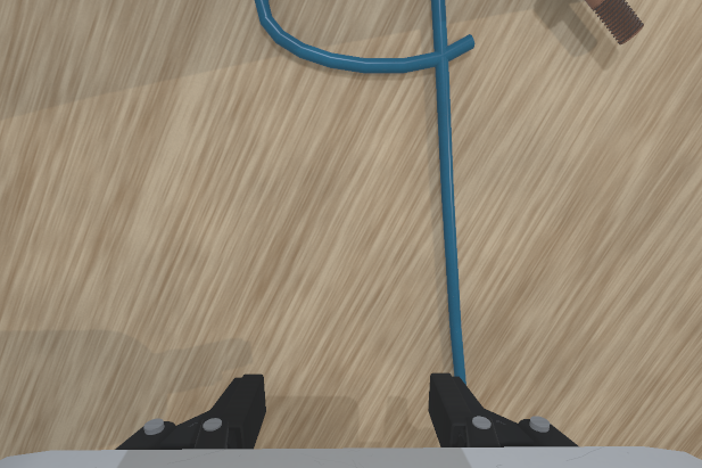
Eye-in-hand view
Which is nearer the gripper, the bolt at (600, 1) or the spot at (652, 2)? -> The bolt at (600, 1)
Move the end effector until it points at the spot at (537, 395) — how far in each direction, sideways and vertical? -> Right 0.108 m, down 0.050 m
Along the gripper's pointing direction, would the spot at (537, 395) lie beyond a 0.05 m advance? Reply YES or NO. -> YES
